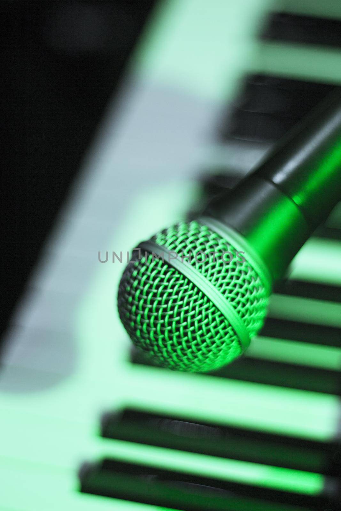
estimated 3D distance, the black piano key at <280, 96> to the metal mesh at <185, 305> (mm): 195
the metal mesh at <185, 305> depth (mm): 220
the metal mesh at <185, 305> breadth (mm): 42
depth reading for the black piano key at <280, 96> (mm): 382
